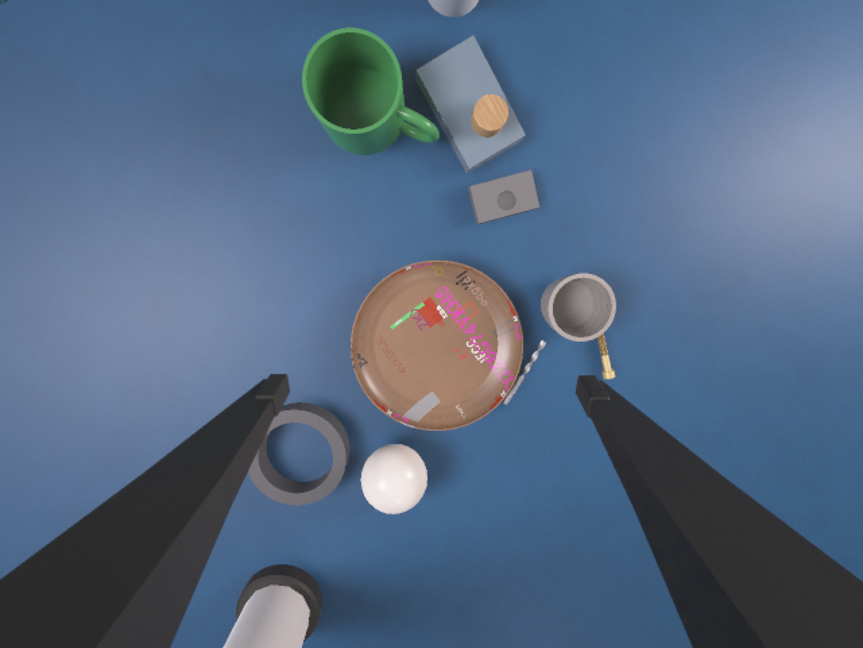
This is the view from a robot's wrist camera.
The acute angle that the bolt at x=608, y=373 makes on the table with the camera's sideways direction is 75 degrees.
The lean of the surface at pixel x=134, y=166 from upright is 90 degrees.
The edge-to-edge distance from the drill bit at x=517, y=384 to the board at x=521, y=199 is 13 cm.
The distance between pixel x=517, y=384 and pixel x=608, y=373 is 10 cm.
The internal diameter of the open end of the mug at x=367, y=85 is 7 cm.
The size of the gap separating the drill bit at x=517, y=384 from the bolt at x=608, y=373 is 5 cm.
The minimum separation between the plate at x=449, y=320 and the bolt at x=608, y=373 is 8 cm.
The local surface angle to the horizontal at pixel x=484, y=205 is 0 degrees.
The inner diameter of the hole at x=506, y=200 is 2 cm.
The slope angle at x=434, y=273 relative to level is 30 degrees.
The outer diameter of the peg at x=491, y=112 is 3 cm.
